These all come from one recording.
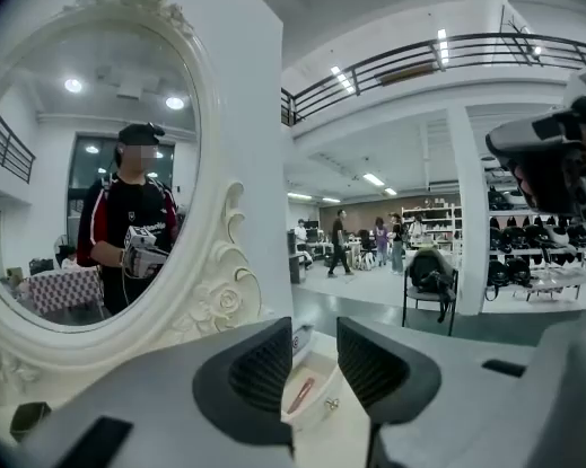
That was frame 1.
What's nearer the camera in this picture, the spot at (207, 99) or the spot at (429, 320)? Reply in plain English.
Should be the spot at (207, 99).

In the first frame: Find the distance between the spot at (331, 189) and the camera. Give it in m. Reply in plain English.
Approximately 4.46 metres.

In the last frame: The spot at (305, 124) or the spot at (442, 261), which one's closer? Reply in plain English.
That's the spot at (442, 261).

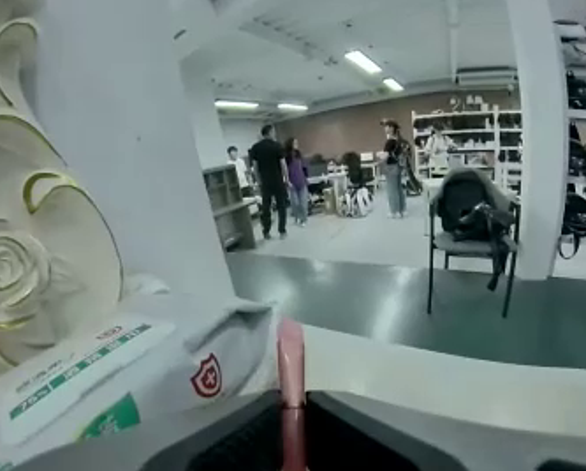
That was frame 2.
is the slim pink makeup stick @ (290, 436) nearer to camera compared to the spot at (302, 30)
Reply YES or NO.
YES

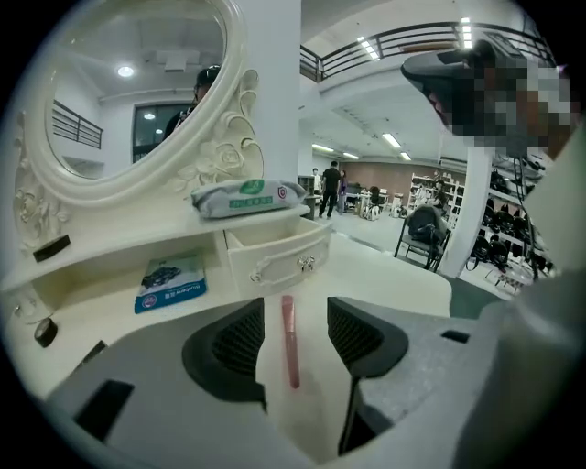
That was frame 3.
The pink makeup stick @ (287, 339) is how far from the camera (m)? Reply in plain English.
The pink makeup stick @ (287, 339) sits about 0.12 metres away.

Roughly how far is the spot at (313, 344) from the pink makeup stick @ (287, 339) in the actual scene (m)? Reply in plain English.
That's roughly 0.03 metres.

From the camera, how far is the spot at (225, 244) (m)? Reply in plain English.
0.22 metres.

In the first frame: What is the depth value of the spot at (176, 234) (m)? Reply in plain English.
Estimated at 0.26 metres.

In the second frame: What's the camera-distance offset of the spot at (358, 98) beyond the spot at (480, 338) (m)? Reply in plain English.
by 3.56 metres

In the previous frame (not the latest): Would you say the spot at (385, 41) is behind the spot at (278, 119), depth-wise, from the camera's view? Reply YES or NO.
NO

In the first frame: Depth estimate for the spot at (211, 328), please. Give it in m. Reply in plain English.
0.29 metres or so.

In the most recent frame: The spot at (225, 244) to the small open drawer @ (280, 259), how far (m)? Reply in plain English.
I get 0.11 metres.

